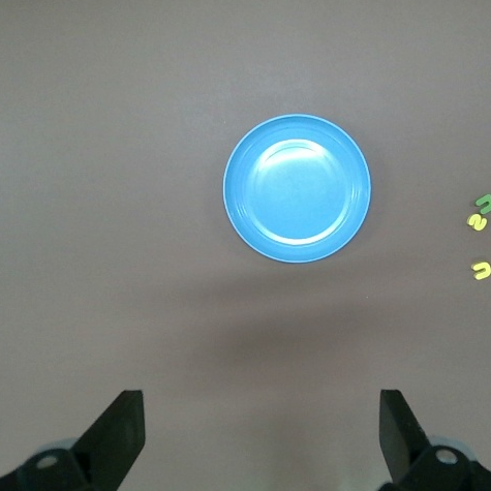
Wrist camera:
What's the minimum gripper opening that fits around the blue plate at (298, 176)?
around 19.7 centimeters
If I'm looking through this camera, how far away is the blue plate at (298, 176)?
around 55.2 centimeters
